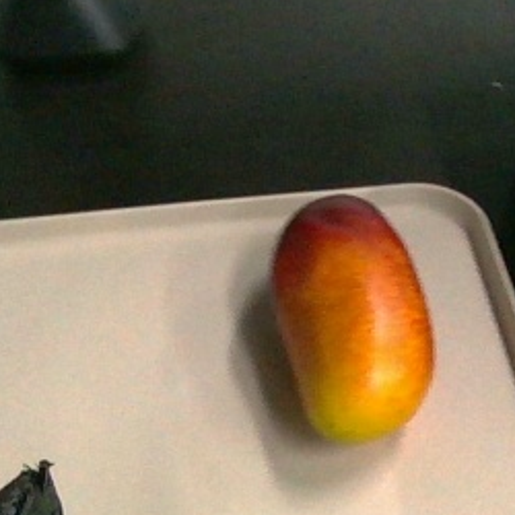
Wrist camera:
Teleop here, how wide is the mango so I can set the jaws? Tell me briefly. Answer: The breadth of the mango is about 5.8 cm.
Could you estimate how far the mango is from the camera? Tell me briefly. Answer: The mango has a depth from the camera of 31.1 cm.
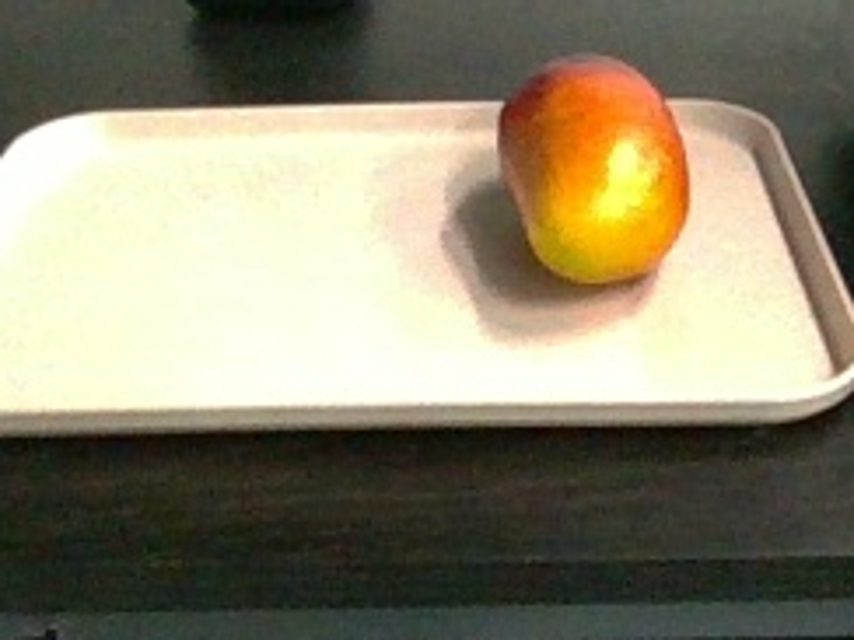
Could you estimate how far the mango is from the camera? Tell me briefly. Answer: The mango has a depth from the camera of 44.2 cm.
